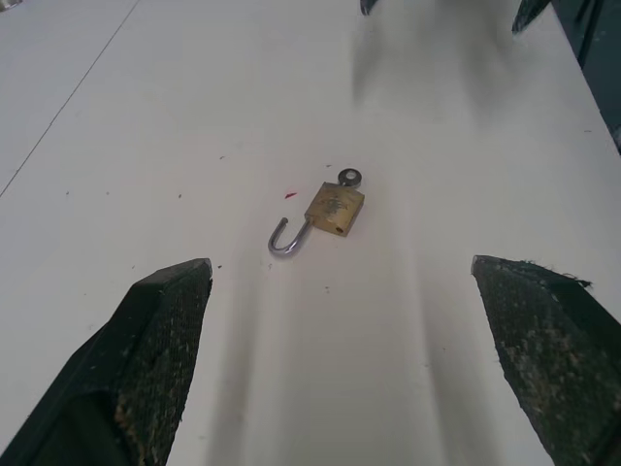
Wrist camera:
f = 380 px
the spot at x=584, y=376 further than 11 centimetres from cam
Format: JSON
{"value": false}
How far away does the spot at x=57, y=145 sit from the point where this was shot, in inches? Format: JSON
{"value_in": 11.4}
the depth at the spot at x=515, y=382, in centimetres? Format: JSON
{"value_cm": 8.2}
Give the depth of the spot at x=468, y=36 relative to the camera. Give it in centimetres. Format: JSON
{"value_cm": 24.9}
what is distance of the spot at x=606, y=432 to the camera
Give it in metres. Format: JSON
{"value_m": 0.059}
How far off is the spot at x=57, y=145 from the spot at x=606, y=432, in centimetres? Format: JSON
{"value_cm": 34.8}
